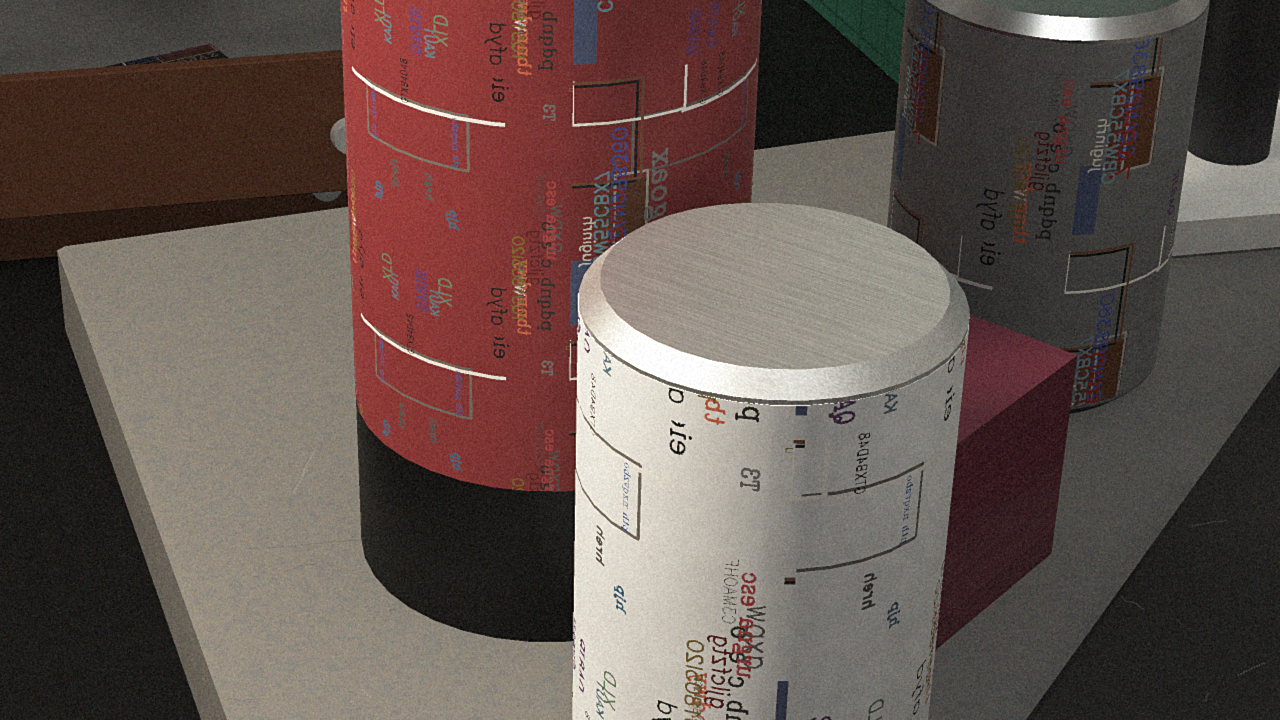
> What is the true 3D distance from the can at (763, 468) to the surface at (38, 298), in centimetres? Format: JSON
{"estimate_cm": 159.9}
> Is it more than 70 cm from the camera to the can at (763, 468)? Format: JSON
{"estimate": false}
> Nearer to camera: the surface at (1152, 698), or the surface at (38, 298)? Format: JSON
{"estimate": "surface at (1152, 698)"}
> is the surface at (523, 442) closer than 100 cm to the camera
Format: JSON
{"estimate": true}
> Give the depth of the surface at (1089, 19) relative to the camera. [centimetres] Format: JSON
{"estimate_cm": 58.6}
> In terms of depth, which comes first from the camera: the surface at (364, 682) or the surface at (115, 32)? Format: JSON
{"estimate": "surface at (364, 682)"}
